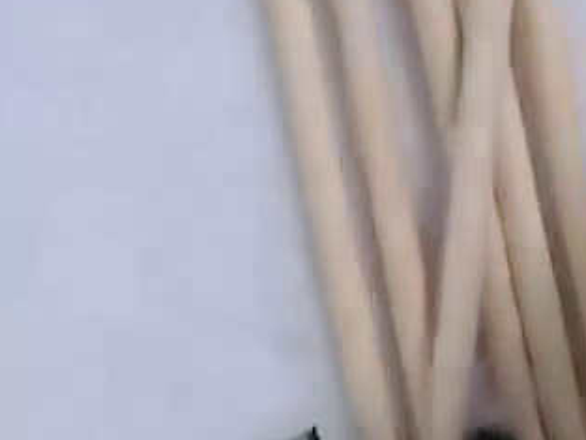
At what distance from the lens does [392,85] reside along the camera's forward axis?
0.128 meters

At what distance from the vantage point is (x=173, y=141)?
5.23 inches

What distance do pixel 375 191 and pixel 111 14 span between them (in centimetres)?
4.8

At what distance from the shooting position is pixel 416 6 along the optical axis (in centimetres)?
12.6

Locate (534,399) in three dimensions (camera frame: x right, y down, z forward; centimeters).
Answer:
(3.6, 2.7, 12.3)

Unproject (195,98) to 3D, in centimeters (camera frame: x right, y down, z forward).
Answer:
(-1.4, -1.8, 13.2)

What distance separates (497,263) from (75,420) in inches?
2.76

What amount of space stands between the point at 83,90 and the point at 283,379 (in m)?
0.053

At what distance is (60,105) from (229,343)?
0.044 metres

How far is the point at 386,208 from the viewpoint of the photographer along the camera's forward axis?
0.412ft

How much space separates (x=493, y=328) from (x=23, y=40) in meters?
0.084

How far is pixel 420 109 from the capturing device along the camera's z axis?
128 millimetres

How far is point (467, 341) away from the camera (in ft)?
0.405

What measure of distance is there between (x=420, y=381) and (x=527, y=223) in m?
0.029

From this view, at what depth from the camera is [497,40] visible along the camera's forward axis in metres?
0.124

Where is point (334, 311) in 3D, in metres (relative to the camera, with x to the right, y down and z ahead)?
(0.006, 0.014, 0.128)

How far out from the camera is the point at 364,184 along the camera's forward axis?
0.424 feet

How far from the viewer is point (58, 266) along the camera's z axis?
5.34 inches
